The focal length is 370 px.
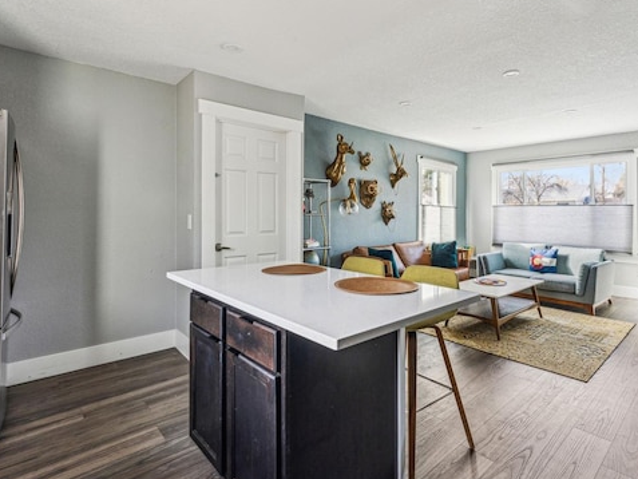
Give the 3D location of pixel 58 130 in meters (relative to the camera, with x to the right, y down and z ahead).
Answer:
(-2.01, -0.86, 2.99)

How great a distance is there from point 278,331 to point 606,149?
6.19 metres

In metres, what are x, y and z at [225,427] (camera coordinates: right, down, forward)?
(-0.41, 0.83, 1.71)

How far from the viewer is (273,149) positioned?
366 cm

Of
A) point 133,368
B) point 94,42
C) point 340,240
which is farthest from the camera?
point 340,240

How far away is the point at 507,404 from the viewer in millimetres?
2337

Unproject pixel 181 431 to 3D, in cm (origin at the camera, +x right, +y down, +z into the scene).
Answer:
(-78, 109, 223)

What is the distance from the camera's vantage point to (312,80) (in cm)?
331

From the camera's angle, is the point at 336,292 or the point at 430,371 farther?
the point at 430,371

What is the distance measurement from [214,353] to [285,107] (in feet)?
8.66

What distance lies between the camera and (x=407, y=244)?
17.7 feet

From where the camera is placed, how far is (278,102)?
11.8ft

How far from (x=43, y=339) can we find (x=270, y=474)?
252cm

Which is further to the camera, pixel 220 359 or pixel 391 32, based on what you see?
pixel 391 32

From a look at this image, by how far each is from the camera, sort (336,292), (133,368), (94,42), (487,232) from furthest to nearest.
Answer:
(487,232)
(133,368)
(94,42)
(336,292)

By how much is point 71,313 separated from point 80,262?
404 millimetres

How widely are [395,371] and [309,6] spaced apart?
6.72 feet

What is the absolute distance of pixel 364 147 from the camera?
5.16 m

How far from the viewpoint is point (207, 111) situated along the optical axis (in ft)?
10.3

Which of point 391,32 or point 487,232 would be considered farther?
point 487,232

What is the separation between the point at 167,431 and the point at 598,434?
95.9 inches

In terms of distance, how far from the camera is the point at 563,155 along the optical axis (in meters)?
5.59

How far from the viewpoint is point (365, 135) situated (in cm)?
516
